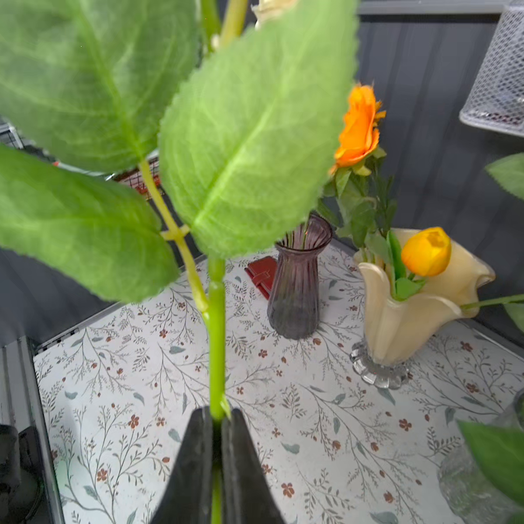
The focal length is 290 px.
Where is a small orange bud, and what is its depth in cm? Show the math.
Position in the image: (426, 252)
Edges: (416, 233), (440, 273)
Size in the image = √((440 − 416)² + (273 − 233)²) = 47 px
Real size ≈ 3.6 cm
Depth = focal length × real size ÷ size in the image = 290 × 3.6 ÷ 47 = 22.2 cm
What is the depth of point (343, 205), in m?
0.301
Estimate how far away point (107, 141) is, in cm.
6.6
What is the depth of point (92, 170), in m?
0.069
